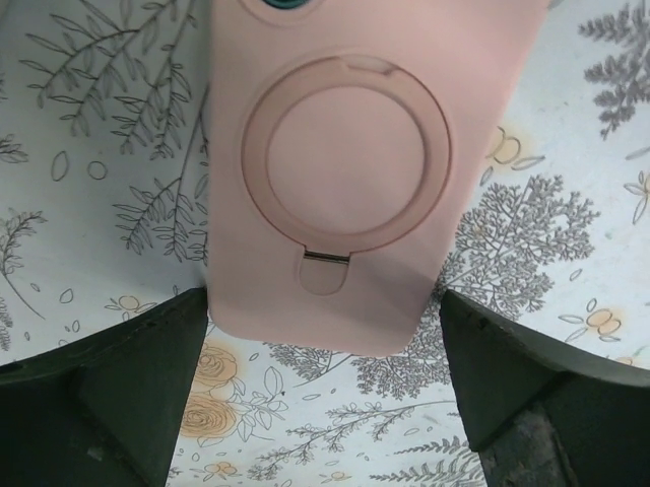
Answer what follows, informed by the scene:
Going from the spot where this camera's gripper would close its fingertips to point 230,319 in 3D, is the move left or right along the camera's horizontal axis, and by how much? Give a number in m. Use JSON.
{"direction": "left", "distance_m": 0.034}

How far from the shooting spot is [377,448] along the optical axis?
0.213 metres

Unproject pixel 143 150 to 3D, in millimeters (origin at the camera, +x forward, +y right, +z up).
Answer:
(119, -55, 29)

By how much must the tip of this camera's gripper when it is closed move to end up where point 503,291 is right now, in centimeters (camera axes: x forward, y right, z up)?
(0.1, 6.9, 0.2)

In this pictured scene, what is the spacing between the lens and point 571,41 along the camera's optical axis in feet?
0.334

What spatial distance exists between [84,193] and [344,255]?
0.086 metres

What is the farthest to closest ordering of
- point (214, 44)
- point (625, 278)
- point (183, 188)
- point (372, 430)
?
1. point (372, 430)
2. point (625, 278)
3. point (183, 188)
4. point (214, 44)

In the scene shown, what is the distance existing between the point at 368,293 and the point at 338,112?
61mm

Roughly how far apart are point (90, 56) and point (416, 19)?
8.5 centimetres

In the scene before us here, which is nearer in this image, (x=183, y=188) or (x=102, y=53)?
(x=102, y=53)

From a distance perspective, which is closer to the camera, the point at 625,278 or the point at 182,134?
the point at 182,134

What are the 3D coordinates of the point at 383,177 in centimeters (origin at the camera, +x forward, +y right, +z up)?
(11.2, 1.6, 2.0)

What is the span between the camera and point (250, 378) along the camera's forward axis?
0.589 ft

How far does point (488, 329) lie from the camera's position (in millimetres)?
105

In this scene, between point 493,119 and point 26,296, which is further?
point 26,296

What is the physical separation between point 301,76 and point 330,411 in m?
0.156

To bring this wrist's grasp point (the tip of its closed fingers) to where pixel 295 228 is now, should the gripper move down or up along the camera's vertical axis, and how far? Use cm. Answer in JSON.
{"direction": "up", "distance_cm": 2.5}

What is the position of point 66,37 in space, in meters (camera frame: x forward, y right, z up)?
(0.101, -0.067, 0.054)

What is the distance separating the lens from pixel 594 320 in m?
0.159

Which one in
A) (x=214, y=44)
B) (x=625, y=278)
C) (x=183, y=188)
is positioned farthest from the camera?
(x=625, y=278)

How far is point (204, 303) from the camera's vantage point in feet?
0.471

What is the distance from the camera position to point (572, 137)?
0.381 feet

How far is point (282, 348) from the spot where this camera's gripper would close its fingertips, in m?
0.035

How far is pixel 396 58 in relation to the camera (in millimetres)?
96

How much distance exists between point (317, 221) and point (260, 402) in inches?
4.40

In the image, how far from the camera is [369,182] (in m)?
0.112

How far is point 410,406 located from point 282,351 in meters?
0.071
